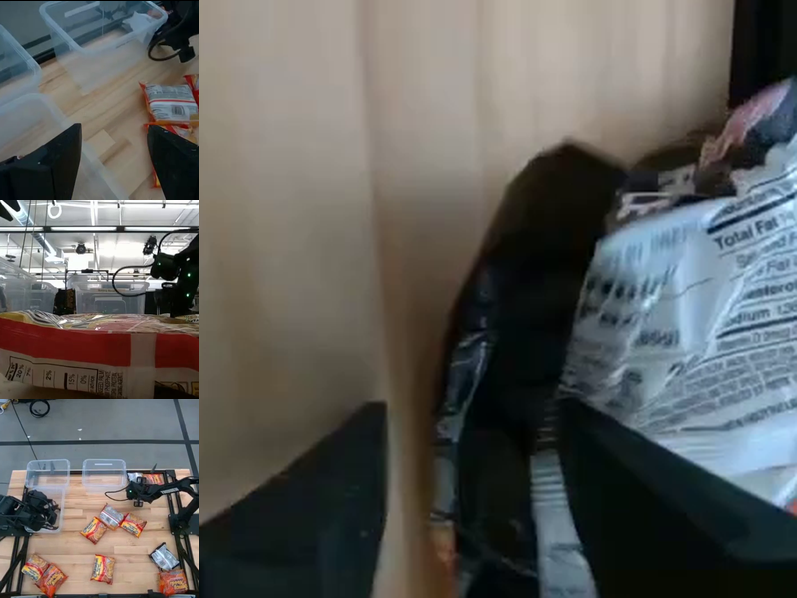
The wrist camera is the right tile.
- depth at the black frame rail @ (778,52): 16 centimeters
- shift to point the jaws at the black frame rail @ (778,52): 9 centimeters to the right; 7 centimeters up
